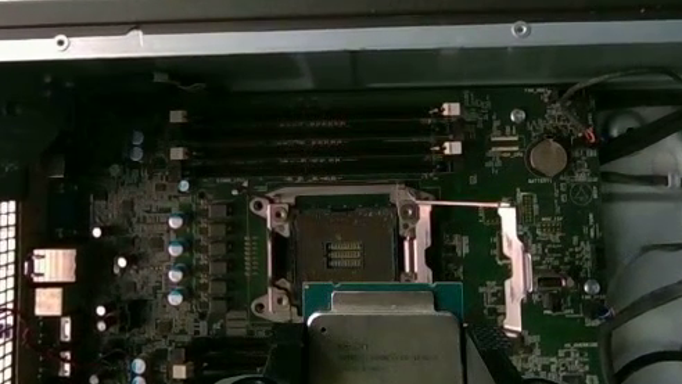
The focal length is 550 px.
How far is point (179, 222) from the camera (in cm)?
30.0
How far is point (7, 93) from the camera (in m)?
0.23
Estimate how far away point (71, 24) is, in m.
0.17
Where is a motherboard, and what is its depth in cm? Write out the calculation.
Location: (230, 201)
Edges: (89, 249), (601, 247)
Span in pixels = sqrt((601 - 89)^2 + (249 - 247)^2) = 512 px
Physical span ≈ 28.2 cm
Distance = focal length * physical span / span in pixels = 550 * 28.2 / 512 = 30.3 cm
